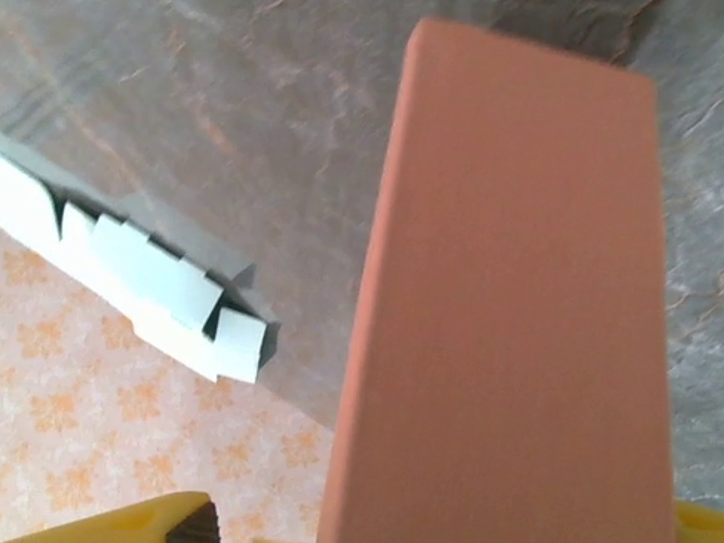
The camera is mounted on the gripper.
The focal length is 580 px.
Q: what depth is the box at 509,352 at
A: about 0.067m
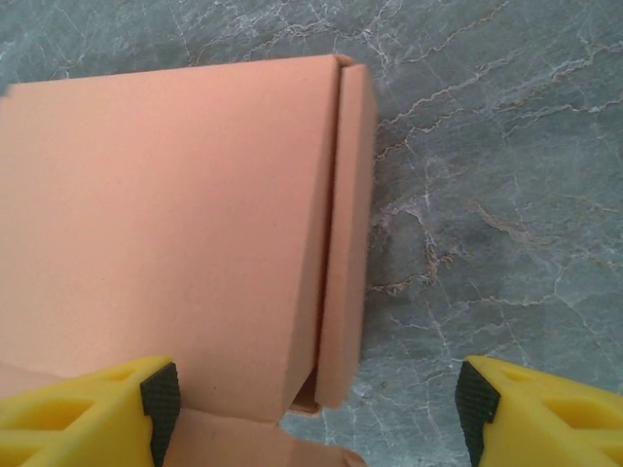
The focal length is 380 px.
Q: what depth is the spot at 581,354 at
A: about 0.122m
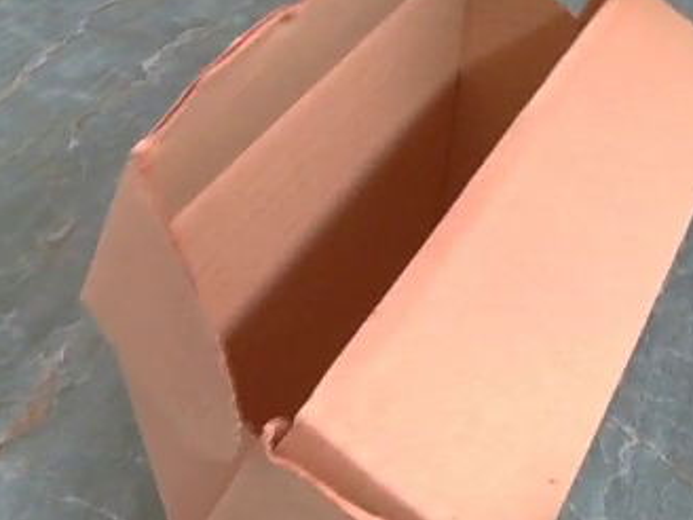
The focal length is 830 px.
Q: what depth is the spot at 163,58 at
A: about 0.336m
